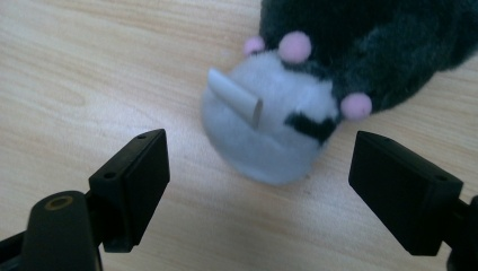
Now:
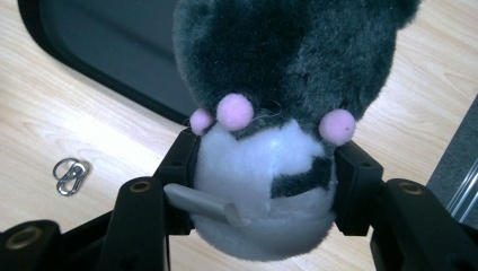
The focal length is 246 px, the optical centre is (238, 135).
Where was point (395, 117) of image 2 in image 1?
out of view
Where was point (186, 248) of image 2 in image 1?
hidden
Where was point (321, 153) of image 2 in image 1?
moved
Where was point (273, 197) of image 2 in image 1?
moved
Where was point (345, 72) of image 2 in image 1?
moved
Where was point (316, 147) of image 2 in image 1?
moved
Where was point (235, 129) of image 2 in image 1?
moved
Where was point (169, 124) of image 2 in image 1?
out of view
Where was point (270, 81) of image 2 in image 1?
moved
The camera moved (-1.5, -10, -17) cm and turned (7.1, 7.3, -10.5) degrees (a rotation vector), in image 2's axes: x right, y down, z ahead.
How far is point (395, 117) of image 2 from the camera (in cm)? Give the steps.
In image 1: out of view, so can't triangulate
Depth ~ 29.3 cm
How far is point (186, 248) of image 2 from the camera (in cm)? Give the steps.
In image 1: hidden, so can't triangulate
Depth ~ 30.6 cm
